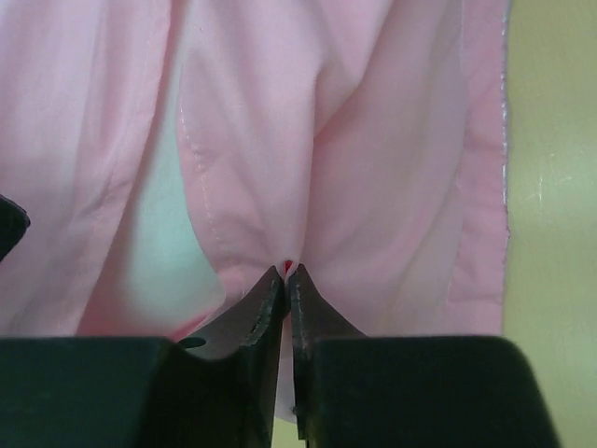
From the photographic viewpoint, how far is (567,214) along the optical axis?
0.210m

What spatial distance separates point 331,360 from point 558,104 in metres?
0.249

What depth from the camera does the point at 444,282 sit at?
0.199 m

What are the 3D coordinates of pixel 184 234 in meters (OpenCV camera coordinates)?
(-0.051, 0.004, 0.162)

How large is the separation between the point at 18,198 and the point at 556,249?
0.893 ft

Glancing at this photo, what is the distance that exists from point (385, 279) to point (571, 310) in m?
0.116

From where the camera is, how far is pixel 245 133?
0.157m

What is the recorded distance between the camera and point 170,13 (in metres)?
0.154

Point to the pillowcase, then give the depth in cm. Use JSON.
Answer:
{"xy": [374, 139], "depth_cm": 18.5}

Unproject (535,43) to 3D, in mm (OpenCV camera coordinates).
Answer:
(144, -112, 224)

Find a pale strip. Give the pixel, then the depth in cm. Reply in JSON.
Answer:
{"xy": [155, 252], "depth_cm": 16.1}

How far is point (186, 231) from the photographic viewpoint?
16.2cm

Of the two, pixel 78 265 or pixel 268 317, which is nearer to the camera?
pixel 268 317

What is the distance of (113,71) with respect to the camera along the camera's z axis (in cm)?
15.4

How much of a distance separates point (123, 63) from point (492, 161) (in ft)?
0.653

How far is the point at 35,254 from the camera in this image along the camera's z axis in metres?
0.148

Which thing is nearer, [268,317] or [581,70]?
[268,317]

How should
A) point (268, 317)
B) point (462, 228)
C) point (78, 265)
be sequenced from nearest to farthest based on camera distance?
point (268, 317) < point (78, 265) < point (462, 228)

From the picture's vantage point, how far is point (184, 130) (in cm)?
15.8
